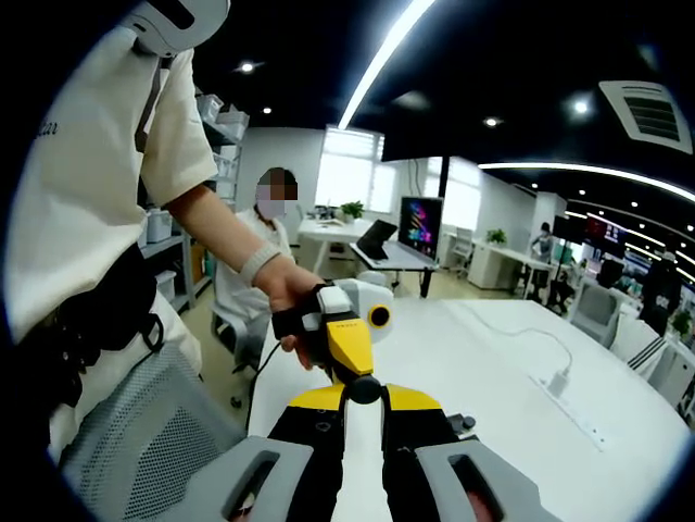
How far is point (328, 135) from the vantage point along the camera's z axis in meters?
3.741

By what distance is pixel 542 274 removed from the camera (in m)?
3.132

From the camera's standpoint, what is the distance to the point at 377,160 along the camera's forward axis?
4072mm

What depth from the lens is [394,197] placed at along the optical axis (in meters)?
4.358

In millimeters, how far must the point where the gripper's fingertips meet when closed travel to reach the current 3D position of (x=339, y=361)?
24

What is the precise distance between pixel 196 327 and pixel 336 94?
339.3cm

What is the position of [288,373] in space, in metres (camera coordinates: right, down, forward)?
(-0.123, 0.167, 0.360)

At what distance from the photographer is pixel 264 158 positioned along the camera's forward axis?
364.9 cm

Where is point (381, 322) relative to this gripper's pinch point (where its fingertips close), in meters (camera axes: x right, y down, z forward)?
(0.021, -0.010, 0.131)

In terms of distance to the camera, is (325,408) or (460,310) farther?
(460,310)

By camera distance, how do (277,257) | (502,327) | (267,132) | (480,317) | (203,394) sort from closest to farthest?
(203,394)
(277,257)
(502,327)
(480,317)
(267,132)

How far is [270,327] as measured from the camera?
48.9cm

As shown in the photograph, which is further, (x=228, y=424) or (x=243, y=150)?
(x=243, y=150)

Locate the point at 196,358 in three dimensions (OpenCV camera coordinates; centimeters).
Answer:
(-21.3, 10.6, 23.1)

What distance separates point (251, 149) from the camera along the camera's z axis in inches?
139.31

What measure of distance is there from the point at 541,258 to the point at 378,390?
176.68 inches

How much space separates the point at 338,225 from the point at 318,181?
1824mm

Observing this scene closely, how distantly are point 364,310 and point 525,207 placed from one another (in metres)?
6.049

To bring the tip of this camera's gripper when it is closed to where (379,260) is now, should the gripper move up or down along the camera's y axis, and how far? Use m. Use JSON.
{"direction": "up", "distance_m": 0.119}

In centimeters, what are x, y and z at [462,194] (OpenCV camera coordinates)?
(214.5, -173.1, 427.8)

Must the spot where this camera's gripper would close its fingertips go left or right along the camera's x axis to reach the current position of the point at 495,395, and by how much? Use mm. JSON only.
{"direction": "right", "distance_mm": 261}

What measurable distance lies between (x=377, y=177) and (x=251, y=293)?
4.002 meters

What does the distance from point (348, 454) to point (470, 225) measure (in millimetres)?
5080

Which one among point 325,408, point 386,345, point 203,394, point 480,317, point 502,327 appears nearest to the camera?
point 325,408

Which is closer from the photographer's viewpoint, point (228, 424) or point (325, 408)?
point (325, 408)

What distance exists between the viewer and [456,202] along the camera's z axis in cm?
433.0

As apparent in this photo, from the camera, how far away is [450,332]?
578 mm
